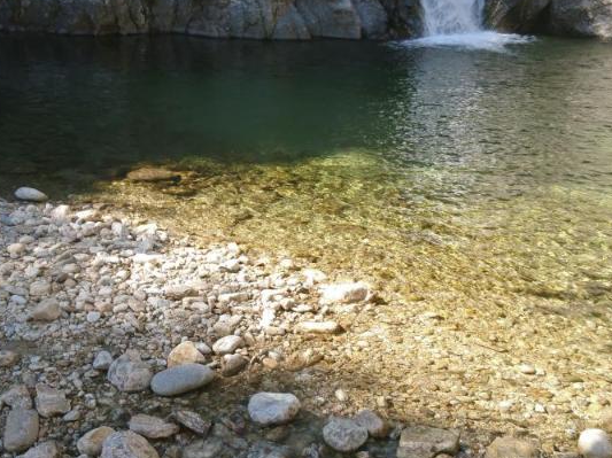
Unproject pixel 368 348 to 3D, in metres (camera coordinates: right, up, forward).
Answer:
(0.38, -0.75, 5.14)

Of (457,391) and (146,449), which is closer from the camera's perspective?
(146,449)

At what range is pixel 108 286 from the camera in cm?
574

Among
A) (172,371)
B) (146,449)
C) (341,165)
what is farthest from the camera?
(341,165)

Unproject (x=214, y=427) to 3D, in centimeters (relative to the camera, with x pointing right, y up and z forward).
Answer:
(-48, -103, 421)

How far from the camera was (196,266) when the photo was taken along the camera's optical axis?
6.24 m

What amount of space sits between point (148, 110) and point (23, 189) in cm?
484

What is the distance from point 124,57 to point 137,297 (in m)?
13.5

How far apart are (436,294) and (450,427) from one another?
6.24ft

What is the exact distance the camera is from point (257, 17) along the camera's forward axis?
73.3 ft

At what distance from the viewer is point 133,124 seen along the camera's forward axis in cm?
1170

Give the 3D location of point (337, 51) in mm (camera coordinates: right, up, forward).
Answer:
(738, 4373, 20318)

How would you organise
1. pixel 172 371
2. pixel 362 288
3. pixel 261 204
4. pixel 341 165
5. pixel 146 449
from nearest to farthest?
pixel 146 449
pixel 172 371
pixel 362 288
pixel 261 204
pixel 341 165

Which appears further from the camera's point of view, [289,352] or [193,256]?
[193,256]

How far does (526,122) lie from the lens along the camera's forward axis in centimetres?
1240

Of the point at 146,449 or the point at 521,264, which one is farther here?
the point at 521,264

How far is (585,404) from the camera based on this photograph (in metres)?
4.62

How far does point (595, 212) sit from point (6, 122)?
7.91 metres

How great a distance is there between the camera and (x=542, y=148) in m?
10.9

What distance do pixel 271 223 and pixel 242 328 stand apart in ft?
8.13

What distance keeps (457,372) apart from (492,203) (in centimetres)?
384

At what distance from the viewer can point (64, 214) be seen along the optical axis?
7.46 meters

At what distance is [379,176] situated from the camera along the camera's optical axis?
9442 millimetres
